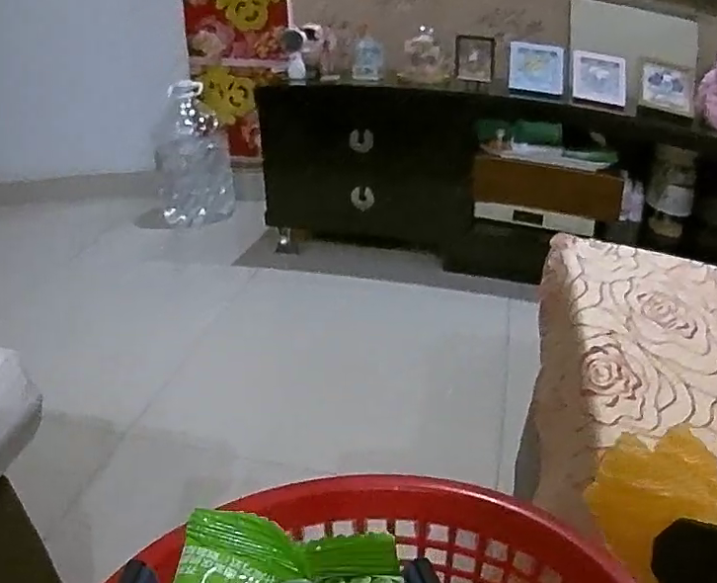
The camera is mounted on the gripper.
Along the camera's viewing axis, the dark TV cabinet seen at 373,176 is 141.5 centimeters out.
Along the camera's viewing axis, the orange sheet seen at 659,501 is 12.4 centimeters out.
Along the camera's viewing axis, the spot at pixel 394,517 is 23.0 centimeters out.
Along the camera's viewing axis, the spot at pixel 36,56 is 192.2 centimeters out.
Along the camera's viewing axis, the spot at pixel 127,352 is 116.5 centimeters out.
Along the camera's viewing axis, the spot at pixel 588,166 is 134.9 centimeters out.
